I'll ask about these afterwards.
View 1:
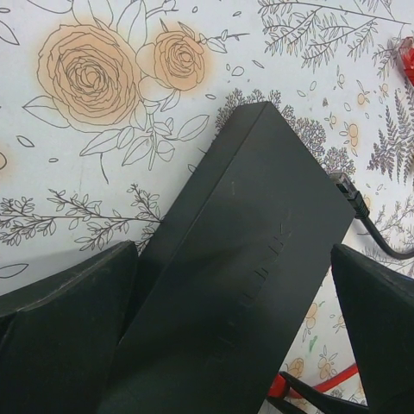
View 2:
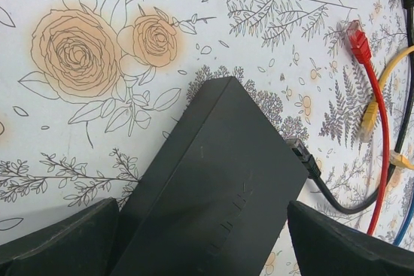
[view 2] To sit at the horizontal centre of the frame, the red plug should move left.
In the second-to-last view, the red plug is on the right.
